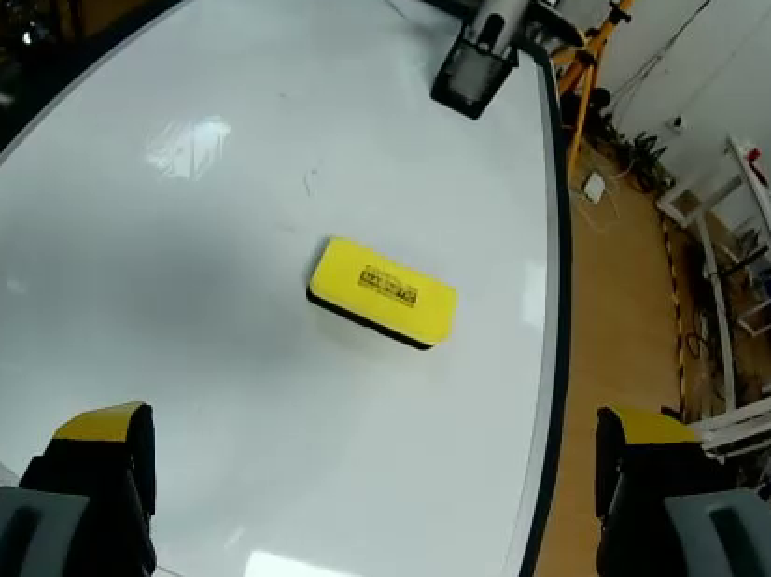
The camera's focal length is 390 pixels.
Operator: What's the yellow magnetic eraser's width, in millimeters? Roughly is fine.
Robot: About 51 millimetres, judging by the image.
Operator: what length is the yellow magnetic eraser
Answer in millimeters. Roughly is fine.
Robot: Roughly 111 millimetres.
